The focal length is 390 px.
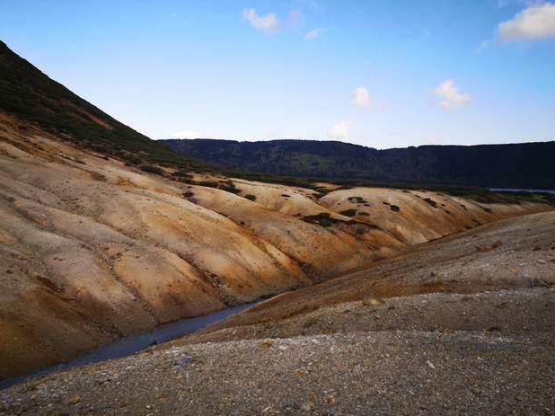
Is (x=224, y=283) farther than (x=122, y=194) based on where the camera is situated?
No

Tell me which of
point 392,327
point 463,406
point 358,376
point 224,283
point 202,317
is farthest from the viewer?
point 224,283

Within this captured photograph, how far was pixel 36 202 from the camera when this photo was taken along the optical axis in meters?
37.7

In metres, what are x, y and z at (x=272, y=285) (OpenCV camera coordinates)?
(-0.50, 7.95, 39.83)

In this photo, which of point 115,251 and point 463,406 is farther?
point 115,251

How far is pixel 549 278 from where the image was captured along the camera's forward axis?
2033 centimetres

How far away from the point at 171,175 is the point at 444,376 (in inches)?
2688

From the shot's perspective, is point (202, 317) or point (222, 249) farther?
point (222, 249)

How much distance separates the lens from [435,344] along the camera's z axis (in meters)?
13.0

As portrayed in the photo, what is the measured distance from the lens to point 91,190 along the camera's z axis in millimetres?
44518

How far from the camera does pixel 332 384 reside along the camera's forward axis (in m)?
11.1

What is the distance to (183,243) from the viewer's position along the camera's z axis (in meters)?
39.7

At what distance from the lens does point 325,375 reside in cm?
1164

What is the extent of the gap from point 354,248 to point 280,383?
41.8 meters

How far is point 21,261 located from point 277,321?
788 inches

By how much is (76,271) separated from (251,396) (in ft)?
76.8

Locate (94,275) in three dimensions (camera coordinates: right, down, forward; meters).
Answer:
(-13.83, 5.11, 29.48)

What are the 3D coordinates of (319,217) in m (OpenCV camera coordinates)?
(6.18, 1.49, 57.33)

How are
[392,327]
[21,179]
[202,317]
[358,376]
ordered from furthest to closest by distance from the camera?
[21,179], [202,317], [392,327], [358,376]

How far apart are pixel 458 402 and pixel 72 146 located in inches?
2879

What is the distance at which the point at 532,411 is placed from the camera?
28.8 feet

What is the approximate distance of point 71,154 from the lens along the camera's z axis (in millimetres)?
63142

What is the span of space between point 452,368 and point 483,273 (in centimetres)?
1302
